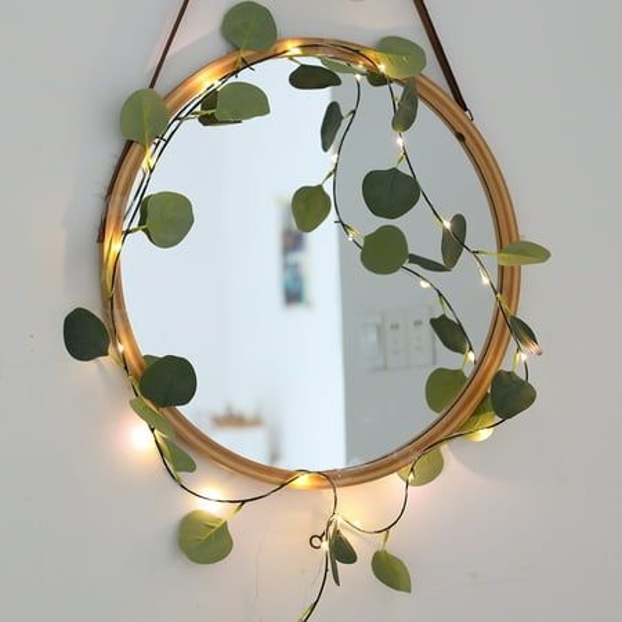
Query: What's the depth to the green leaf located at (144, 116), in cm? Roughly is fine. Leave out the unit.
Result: 133
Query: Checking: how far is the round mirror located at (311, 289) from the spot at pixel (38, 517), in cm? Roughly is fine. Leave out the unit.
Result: 33
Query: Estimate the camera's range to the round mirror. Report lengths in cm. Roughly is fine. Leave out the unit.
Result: 140
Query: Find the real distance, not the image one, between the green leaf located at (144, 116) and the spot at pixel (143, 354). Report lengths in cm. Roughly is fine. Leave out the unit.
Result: 21
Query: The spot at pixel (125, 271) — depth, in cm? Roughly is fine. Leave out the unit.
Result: 134
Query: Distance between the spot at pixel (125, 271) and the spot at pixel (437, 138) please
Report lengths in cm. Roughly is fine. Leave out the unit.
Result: 34
